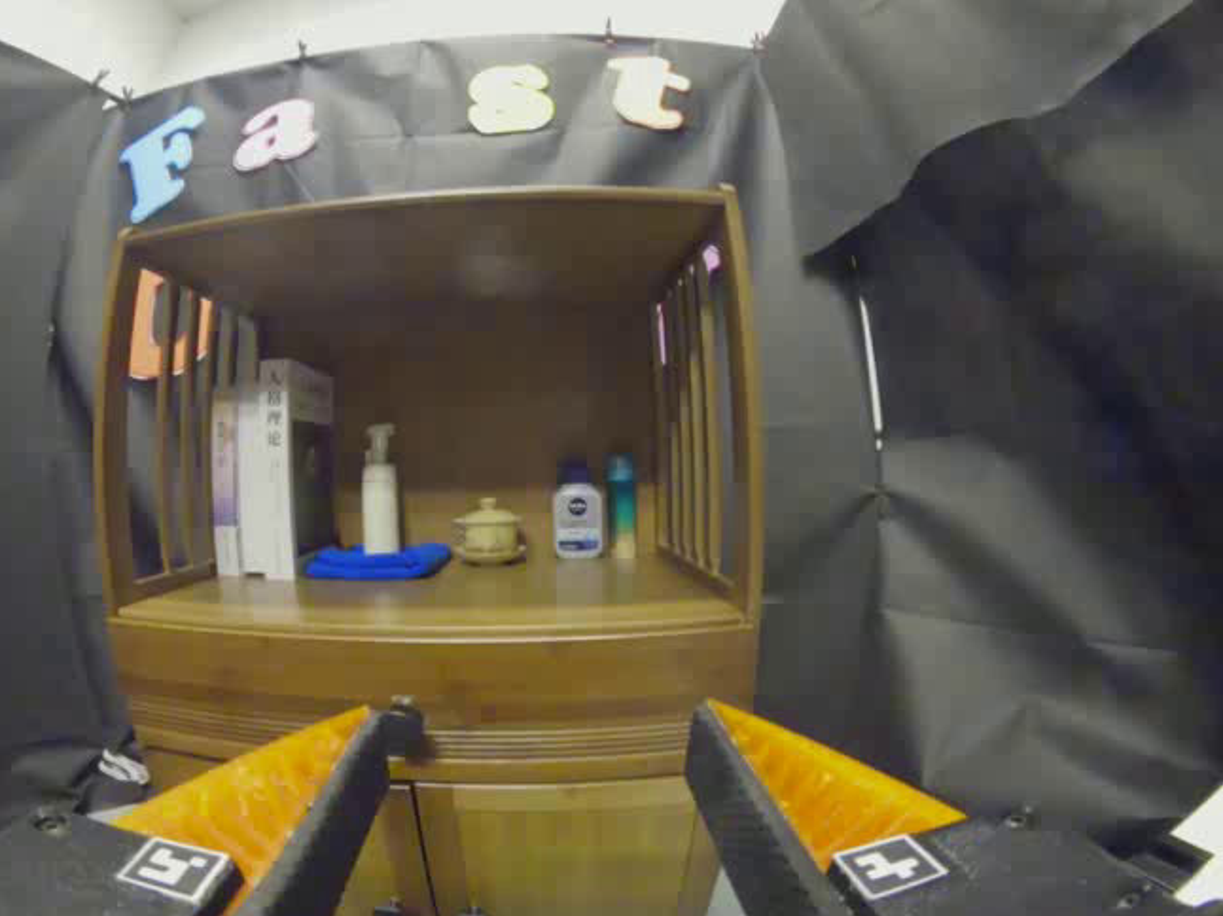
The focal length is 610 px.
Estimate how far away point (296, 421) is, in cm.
63.9
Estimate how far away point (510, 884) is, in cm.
42.3
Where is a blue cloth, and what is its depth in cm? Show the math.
Location: (337, 564)
Edges: (309, 561), (447, 561)
Size in pixels = 447 - 309 = 138 px
True size ≈ 15.5 cm
Distance = focal length × true size / size in pixels = 610 × 15.5 / 138 = 68.5 cm
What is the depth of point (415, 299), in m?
0.71
